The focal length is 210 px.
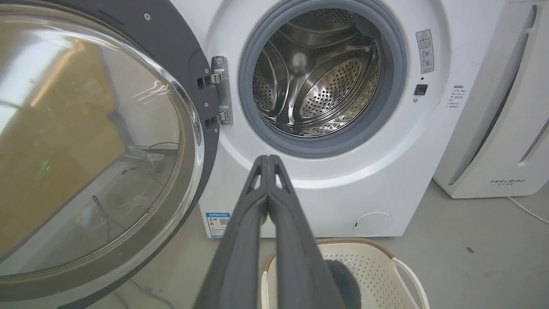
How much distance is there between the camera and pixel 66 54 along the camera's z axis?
18.7cm

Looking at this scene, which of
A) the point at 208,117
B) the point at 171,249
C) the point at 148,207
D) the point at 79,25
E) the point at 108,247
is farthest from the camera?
the point at 171,249

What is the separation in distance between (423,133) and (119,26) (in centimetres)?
55.9

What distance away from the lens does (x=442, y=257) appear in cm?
60.5

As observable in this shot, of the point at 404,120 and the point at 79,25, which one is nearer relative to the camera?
the point at 79,25

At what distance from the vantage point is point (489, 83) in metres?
0.617

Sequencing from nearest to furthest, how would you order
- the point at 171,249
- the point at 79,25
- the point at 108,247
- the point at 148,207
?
1. the point at 79,25
2. the point at 108,247
3. the point at 148,207
4. the point at 171,249

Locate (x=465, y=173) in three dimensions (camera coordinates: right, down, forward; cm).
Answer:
(70.3, 8.4, 73.7)

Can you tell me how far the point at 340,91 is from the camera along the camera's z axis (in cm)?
74.8

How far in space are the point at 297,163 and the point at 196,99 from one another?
10.97 inches

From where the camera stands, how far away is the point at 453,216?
73.4 centimetres

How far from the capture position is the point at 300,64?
749 millimetres

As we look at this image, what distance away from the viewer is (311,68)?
75.2 cm

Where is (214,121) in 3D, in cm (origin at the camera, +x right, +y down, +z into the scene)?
(-11.3, -5.4, 40.6)

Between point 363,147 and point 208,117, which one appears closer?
point 208,117

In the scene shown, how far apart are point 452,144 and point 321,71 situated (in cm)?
57.8

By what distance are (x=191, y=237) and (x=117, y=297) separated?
0.764ft

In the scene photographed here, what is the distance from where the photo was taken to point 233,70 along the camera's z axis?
407 millimetres

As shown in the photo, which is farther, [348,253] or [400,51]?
[348,253]

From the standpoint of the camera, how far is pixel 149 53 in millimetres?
264

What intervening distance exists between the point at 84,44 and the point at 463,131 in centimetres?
102.1

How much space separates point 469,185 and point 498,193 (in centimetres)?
15.6

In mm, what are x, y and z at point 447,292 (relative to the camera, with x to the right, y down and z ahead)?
(461, 373, 521)
